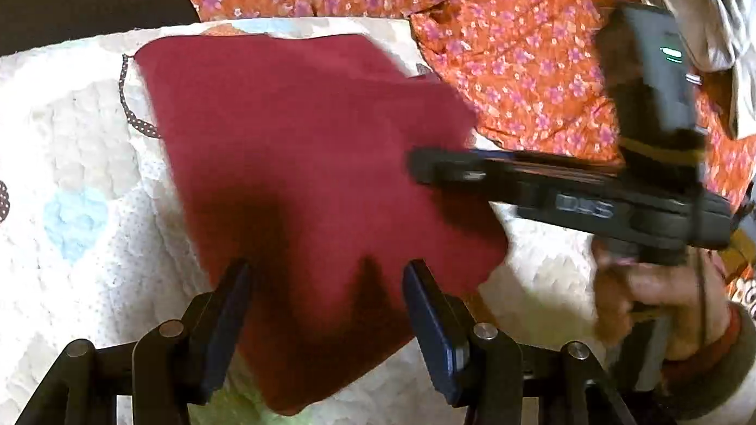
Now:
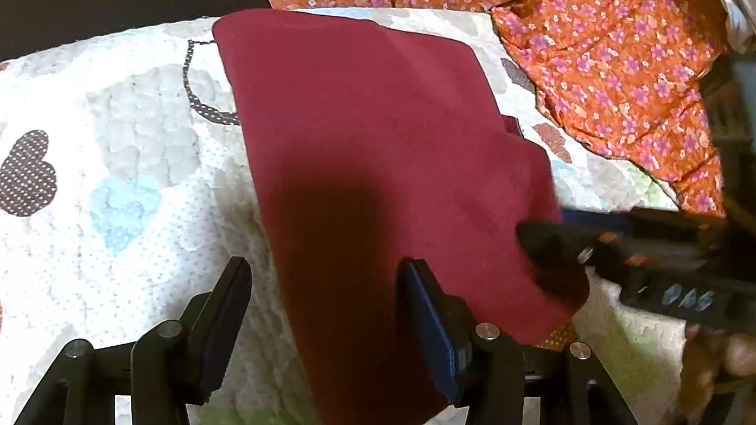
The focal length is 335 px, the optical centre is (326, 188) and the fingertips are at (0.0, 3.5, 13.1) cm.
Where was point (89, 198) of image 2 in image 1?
[42, 213]
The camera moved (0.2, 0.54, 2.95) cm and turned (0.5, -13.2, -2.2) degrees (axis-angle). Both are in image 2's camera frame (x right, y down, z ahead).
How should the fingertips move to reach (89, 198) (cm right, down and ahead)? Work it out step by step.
Same point in image 1: (42, 213)
Lens distortion: too large to triangulate
Estimated depth ≈ 17.8 cm
Right of the camera ≈ -15.4 cm
Down from the camera ≈ 0.6 cm
Offset = (right, down, depth) - fingertips = (-15.4, 0.6, 17.8) - (0.0, 3.5, 13.1) = (-15.4, -2.9, 4.7) cm
Is that point where the fingertips would close? no
